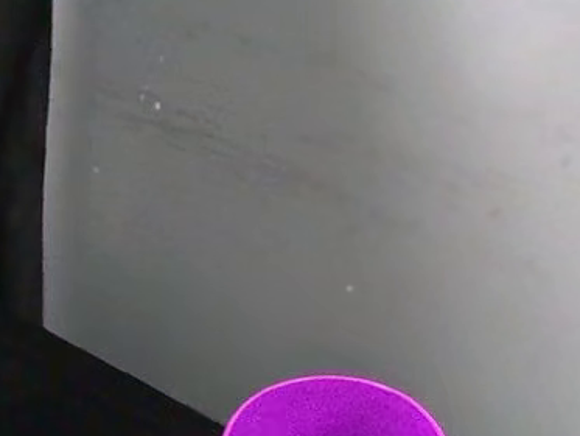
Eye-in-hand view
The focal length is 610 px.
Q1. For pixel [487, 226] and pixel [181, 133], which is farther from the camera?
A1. Pixel [181, 133]

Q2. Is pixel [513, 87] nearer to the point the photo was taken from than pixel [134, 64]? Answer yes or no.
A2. Yes

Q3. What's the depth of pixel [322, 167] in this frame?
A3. 734 millimeters

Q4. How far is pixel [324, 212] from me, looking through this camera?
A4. 740 millimeters

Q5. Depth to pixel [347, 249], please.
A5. 733 millimeters

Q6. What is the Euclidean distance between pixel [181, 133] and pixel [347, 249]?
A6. 272 millimeters

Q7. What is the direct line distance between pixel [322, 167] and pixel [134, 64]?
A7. 305 millimeters

